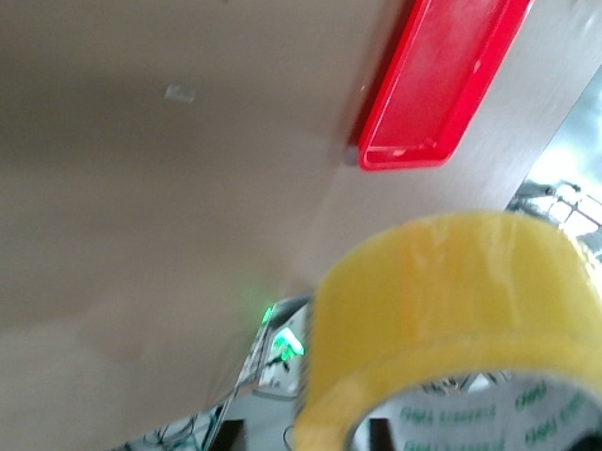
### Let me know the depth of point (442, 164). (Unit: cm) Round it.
That's 91cm.

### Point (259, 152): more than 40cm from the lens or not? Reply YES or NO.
YES

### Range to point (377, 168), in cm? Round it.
Depth: 80cm.

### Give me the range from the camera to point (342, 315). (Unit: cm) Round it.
About 18cm.

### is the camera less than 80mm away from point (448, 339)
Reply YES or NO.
NO

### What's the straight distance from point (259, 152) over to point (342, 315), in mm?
Around 494mm.

